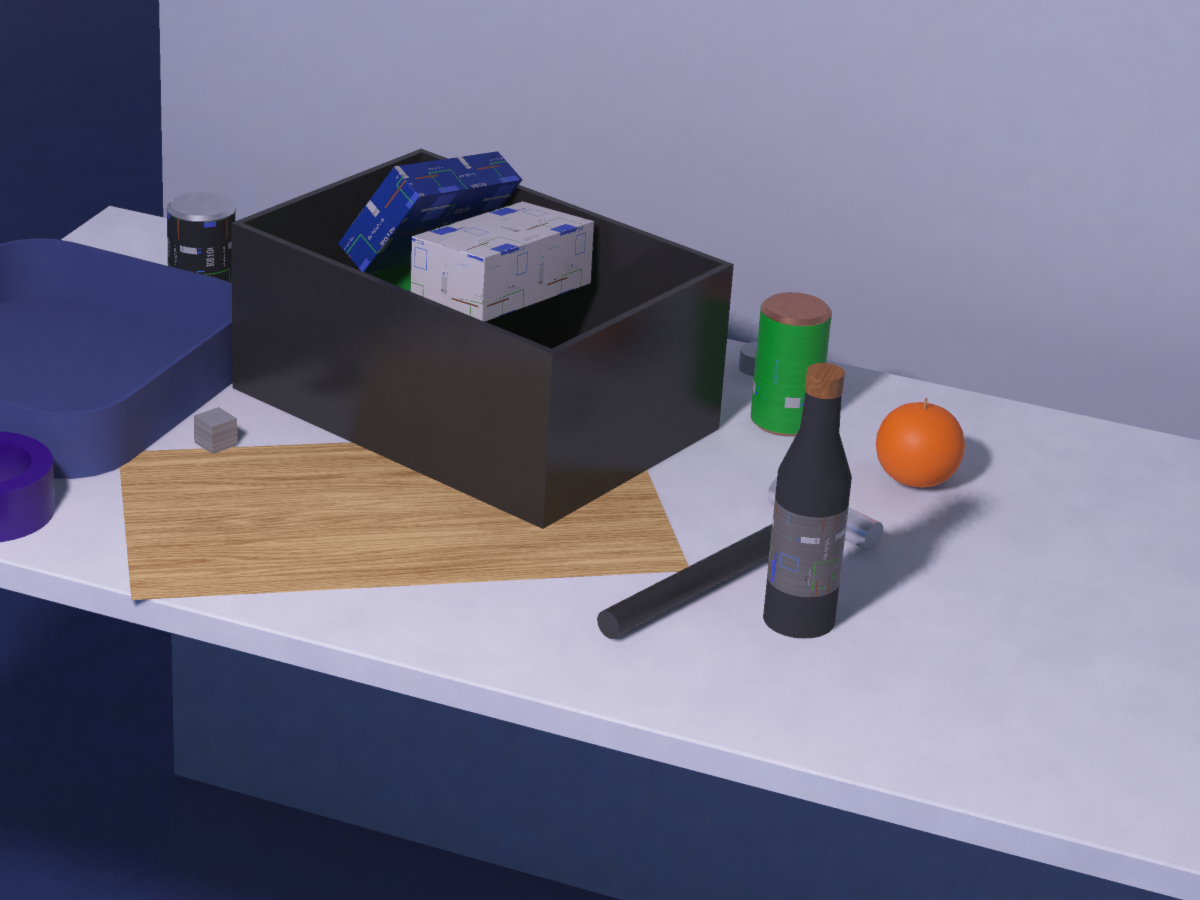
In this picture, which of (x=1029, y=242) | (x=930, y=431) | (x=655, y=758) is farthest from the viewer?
(x=1029, y=242)

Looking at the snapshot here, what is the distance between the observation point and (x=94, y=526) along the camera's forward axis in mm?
2333

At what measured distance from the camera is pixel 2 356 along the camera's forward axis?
2.595 metres

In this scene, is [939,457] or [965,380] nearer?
[939,457]

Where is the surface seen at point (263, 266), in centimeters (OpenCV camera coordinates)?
(-30.7, -16.7, 248.4)

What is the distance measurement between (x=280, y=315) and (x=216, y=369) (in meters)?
0.097

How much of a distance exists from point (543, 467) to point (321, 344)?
26.4 cm

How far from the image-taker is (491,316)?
2449mm

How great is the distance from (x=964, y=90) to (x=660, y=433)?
0.496 m

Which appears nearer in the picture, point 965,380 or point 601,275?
point 601,275

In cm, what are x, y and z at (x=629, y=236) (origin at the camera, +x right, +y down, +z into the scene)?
(2.7, -19.9, 253.4)

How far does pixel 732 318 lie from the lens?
2877mm

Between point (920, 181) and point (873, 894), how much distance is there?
0.878 metres

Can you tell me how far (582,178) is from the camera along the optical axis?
2.869m

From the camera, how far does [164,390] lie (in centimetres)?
246.3

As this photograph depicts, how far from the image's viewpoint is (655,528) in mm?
2385

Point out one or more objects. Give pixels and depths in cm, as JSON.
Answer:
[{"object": "box", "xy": [425, 205], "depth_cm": 247.8}]

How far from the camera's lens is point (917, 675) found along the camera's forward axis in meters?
2.201
